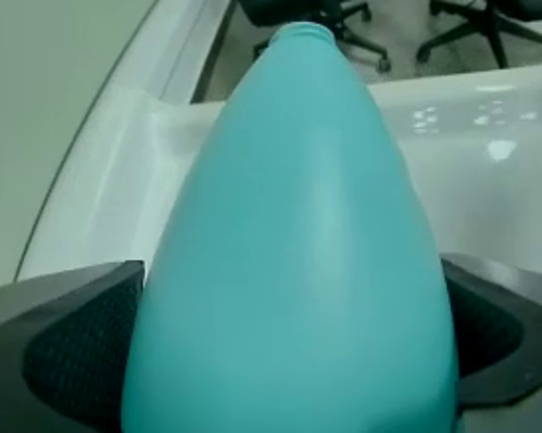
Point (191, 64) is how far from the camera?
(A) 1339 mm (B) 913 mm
A
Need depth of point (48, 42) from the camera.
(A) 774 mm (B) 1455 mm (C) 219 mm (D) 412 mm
A
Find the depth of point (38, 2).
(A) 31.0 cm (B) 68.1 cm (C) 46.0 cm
B
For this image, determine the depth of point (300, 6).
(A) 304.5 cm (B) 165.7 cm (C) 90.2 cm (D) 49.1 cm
C
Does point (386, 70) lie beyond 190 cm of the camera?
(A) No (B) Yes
A
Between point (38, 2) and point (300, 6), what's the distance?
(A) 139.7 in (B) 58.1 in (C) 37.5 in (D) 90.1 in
C
